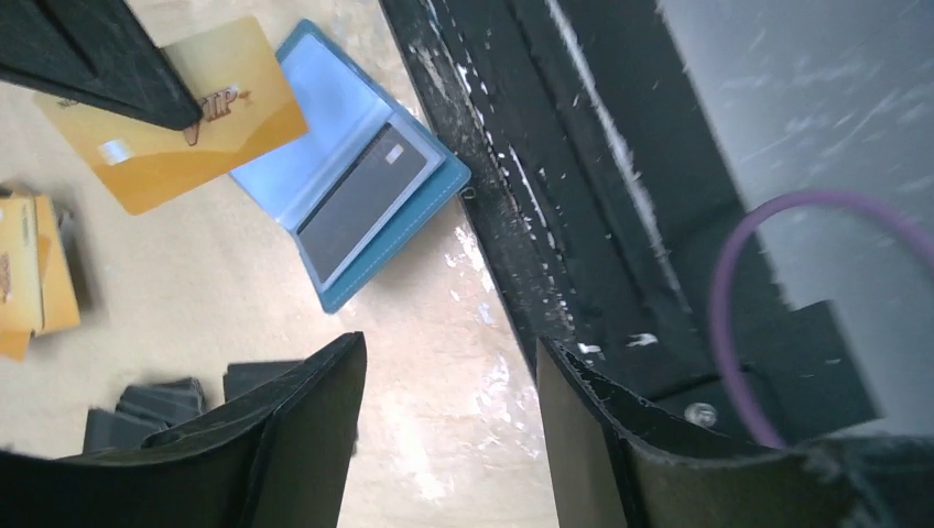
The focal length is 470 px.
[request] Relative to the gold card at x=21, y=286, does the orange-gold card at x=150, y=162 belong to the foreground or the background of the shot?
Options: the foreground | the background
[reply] the foreground
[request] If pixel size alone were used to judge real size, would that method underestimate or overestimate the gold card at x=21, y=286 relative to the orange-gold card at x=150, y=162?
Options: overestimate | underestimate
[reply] underestimate
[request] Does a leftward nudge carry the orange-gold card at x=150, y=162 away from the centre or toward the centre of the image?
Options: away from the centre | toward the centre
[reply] away from the centre
